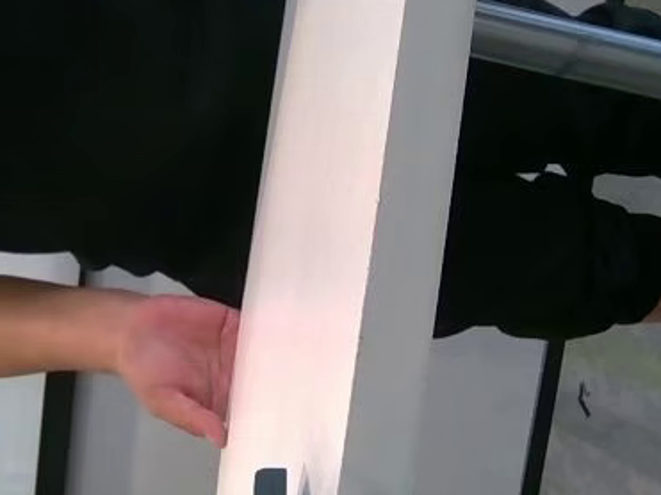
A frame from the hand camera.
Prompt: Pick the nearer of the spot at pixel (651,8) and the spot at pixel (544,136).
Response: the spot at pixel (544,136)

Prompt: How far back from the spot at pixel (57,332) is the spot at pixel (138,243) along the optical axis, in inches?
Response: about 3.2 inches

Prompt: What's the range from the camera to the spot at pixel (157,470), in inches?
Response: about 52.1 inches

Prompt: Give me the depth of the spot at pixel (530,305). (in inches)
Response: about 27.5 inches

Prompt: Range to the spot at pixel (519,269), in inches?
Response: about 26.7 inches

Prompt: Length of the straight line joining the spot at pixel (157,470) and the spot at pixel (544,136), in inches?
Response: about 39.2 inches

